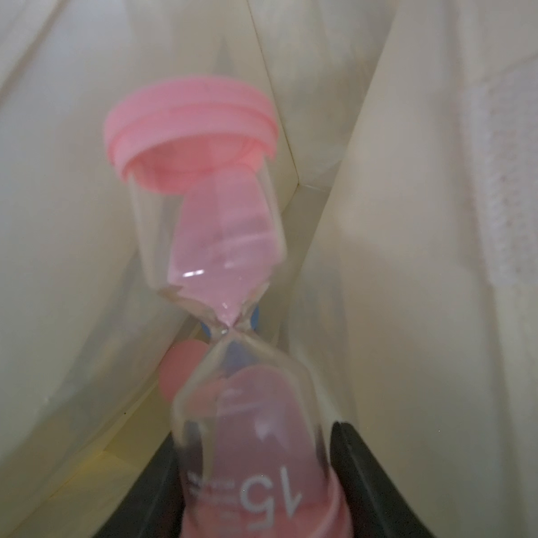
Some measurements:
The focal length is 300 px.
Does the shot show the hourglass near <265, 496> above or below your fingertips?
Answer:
below
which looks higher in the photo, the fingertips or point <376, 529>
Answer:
the fingertips
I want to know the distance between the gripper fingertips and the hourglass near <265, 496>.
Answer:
2.4 cm
